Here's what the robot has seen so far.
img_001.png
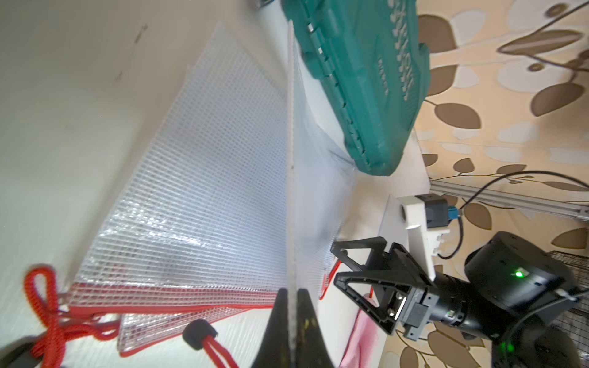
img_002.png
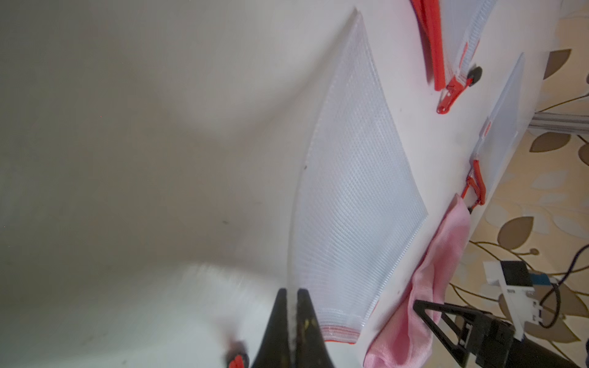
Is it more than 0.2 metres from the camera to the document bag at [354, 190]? no
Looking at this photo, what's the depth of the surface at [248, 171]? Looks like 0.094 metres.
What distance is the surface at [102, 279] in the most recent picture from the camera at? Its depth is about 0.074 metres.
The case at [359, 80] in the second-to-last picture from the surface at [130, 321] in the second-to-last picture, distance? 0.246 metres or so.
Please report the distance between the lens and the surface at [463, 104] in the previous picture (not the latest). Close to 0.419 metres.
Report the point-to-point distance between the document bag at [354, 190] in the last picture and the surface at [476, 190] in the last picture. I'd say 0.410 metres.
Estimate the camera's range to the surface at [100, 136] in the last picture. The surface at [100, 136] in the last picture sits about 0.061 metres away.
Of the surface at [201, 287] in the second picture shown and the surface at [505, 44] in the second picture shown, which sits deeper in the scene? The surface at [505, 44] in the second picture shown lies farther out.
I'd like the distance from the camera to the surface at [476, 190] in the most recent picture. Estimated at 0.405 metres.
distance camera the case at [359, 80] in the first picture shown 0.188 metres.
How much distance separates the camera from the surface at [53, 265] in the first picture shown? 0.103 metres.
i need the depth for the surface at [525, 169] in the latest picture It's roughly 0.617 metres from the lens.
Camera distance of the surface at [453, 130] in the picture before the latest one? Maybe 0.503 metres.
